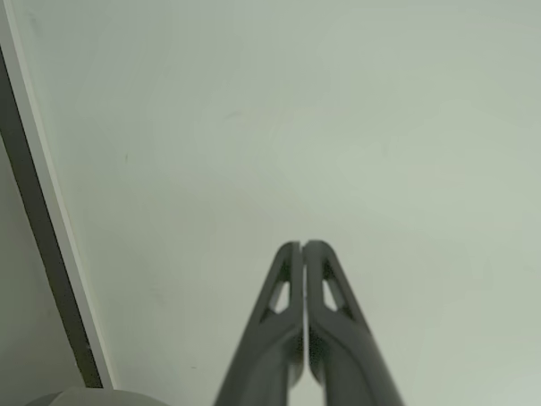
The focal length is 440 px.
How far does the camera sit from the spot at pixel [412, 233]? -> Approximately 72.4cm.
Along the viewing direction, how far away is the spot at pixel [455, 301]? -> Roughly 77.7cm.
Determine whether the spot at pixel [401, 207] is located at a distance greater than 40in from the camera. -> No
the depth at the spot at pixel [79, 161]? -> About 72.2cm.
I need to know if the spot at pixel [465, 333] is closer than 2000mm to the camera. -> Yes
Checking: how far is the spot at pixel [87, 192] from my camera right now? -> It's 74.6cm away.
